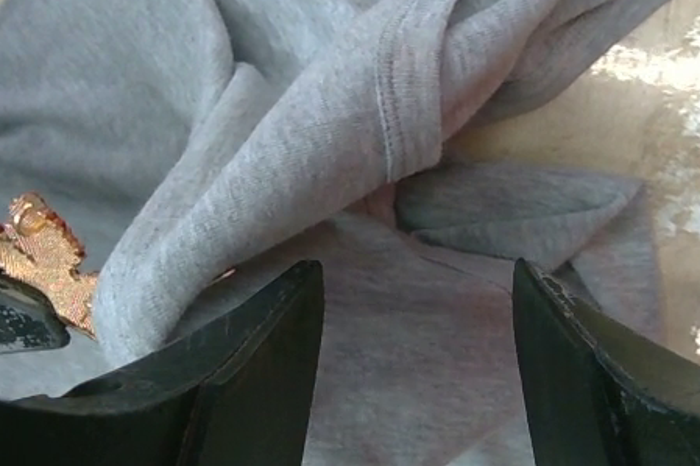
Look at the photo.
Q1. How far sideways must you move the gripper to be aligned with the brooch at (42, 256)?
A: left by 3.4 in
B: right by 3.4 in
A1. A

